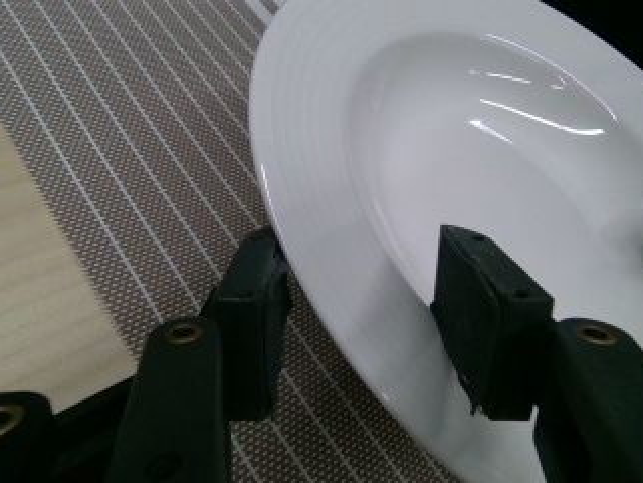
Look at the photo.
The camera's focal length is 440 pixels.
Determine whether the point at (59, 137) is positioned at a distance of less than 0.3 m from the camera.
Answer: Yes
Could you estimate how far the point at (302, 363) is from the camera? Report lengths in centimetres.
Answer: 15.3 cm
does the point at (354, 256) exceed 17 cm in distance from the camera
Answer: No
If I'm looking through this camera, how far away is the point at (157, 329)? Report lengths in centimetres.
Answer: 7.1 cm
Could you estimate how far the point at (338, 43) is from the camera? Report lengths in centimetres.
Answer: 14.3 cm
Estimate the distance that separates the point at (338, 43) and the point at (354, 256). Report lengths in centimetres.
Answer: 8.3 cm
